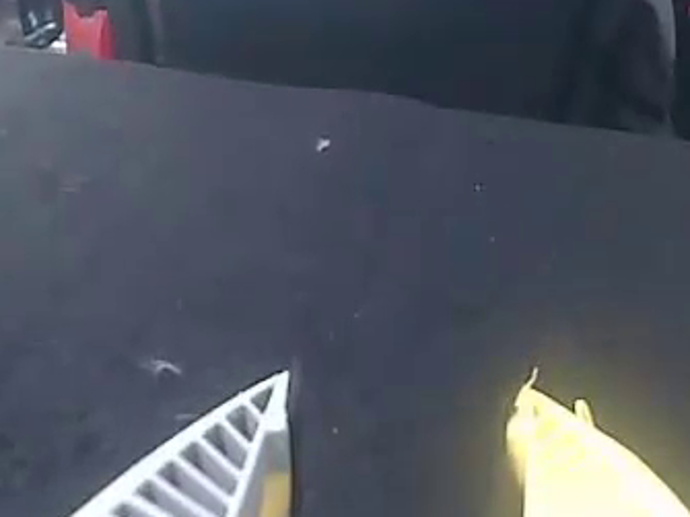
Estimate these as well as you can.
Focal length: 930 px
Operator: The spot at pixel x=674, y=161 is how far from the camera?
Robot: ~16.6 inches
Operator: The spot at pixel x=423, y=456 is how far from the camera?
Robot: ~10.9 inches
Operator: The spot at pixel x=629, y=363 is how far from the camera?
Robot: ~12.4 inches
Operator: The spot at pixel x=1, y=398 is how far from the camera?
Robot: ~11.5 inches
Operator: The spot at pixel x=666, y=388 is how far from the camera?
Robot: ~12.0 inches
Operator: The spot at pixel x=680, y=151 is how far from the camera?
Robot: ~16.9 inches
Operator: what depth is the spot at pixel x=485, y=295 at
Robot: ~13.4 inches
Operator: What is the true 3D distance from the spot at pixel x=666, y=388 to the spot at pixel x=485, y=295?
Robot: ~2.8 inches
